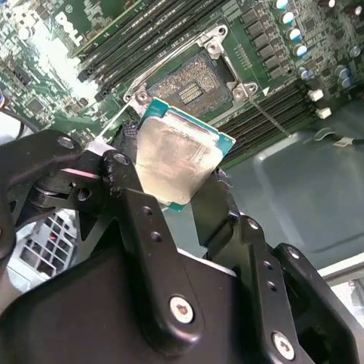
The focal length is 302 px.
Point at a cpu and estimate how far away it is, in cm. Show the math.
Pixel: (176, 156)
Endpoints: (137, 137), (208, 176)
Span in pixels = √((208 - 137)² + (176 - 137)²) = 81 px
Actual span ≈ 4.1 cm
Depth = focal length · actual span / span in pixels = 302 · 4.1 / 81 = 15.3 cm
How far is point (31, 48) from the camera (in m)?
0.246
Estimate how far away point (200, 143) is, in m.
0.140
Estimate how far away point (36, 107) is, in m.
0.276
